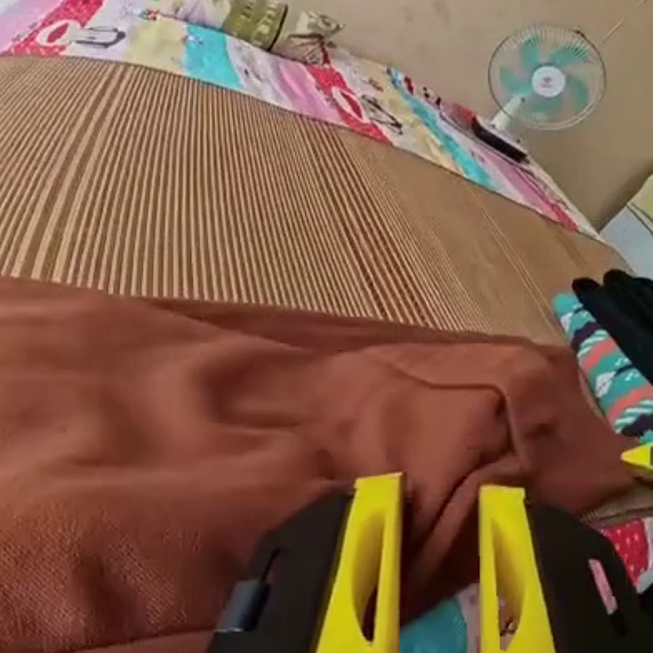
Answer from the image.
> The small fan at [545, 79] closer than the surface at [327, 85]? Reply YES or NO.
NO.
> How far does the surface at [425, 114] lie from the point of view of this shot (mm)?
1549 mm.
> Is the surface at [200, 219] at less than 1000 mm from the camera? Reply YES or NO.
YES.
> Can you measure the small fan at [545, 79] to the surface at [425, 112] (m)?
0.46 m.
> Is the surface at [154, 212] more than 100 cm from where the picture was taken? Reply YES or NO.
NO.
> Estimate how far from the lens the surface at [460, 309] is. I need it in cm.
67 cm.
